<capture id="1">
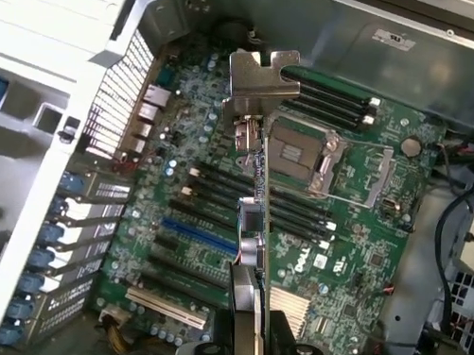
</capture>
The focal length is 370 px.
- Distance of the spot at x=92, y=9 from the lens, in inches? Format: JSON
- {"estimate_in": 17.3}
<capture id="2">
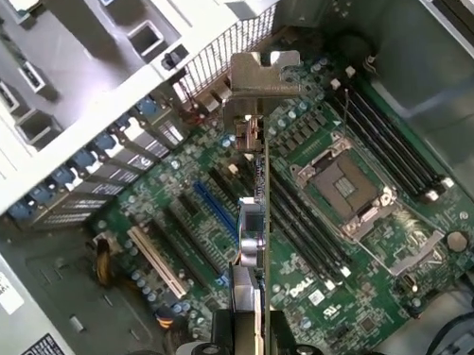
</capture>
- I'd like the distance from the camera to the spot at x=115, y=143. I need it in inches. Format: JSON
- {"estimate_in": 11.0}
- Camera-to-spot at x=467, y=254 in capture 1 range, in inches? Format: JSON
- {"estimate_in": 11.8}
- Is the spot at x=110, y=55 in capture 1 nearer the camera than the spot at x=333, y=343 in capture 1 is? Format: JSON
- {"estimate": true}
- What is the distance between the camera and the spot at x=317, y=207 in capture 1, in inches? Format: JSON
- {"estimate_in": 15.2}
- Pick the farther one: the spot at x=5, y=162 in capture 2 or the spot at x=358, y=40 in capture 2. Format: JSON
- {"estimate": "spot at x=5, y=162 in capture 2"}
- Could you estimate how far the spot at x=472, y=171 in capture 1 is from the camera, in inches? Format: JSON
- {"estimate_in": 15.5}
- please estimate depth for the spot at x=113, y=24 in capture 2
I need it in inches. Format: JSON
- {"estimate_in": 16.7}
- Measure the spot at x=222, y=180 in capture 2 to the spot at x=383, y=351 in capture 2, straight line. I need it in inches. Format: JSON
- {"estimate_in": 9.4}
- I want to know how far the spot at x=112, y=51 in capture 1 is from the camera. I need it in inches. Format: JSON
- {"estimate_in": 10.4}
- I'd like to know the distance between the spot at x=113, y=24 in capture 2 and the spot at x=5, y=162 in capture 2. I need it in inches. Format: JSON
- {"estimate_in": 8.0}
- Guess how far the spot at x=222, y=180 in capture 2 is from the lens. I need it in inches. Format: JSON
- {"estimate_in": 15.0}
